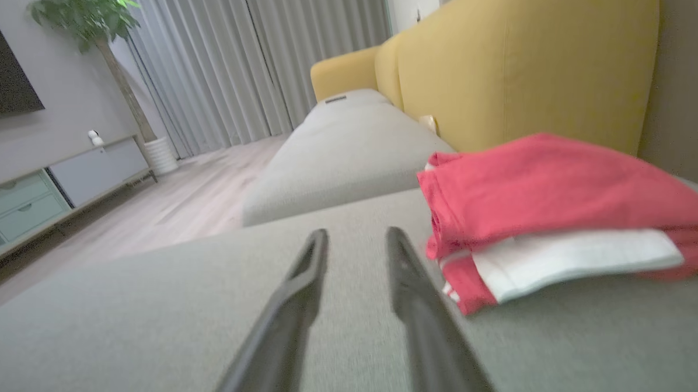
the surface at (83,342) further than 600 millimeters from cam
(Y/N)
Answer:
N
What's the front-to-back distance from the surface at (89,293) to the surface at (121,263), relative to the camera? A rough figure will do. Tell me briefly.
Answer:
It's 86 millimeters farther away.
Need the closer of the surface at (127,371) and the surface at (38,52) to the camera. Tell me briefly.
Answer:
Closer: the surface at (127,371)
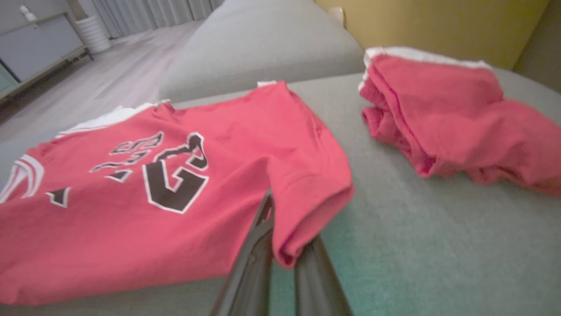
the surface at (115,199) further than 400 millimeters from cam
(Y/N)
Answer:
N
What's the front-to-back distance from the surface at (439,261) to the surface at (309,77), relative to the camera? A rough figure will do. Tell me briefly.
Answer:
It's 387 millimeters farther away.
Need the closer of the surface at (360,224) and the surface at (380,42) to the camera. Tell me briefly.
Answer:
Closer: the surface at (360,224)
